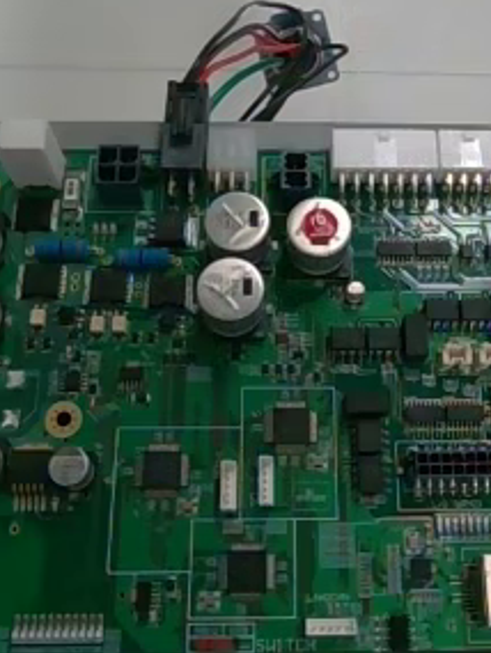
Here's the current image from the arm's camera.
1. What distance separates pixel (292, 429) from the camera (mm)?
244 millimetres
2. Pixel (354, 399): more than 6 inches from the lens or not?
yes
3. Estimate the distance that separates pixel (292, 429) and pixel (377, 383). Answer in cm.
2.6 centimetres
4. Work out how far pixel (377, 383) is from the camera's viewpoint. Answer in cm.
24.7 centimetres
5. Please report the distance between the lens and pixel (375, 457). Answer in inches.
9.4 inches
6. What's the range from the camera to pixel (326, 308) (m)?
0.256 metres
